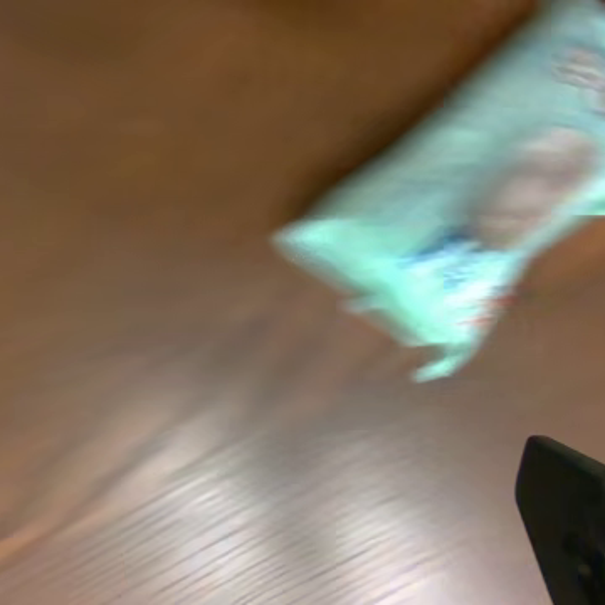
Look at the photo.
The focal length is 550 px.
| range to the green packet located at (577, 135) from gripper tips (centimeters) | 17.6 |
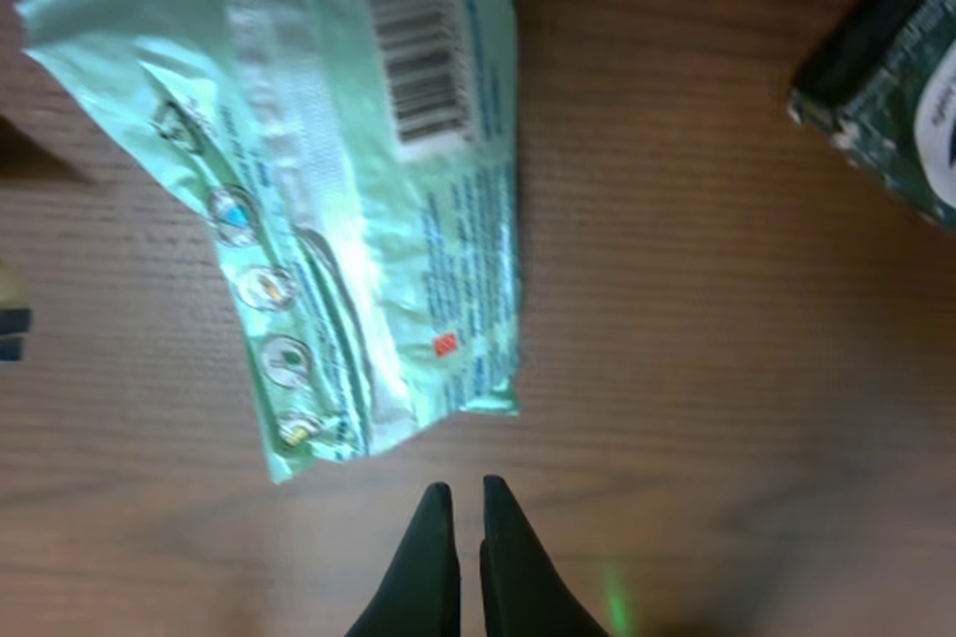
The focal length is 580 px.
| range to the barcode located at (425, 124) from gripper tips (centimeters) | 6.9 |
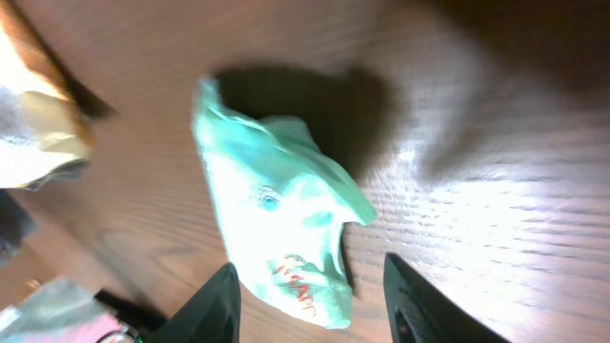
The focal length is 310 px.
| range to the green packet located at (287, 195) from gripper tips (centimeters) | 2.7 |
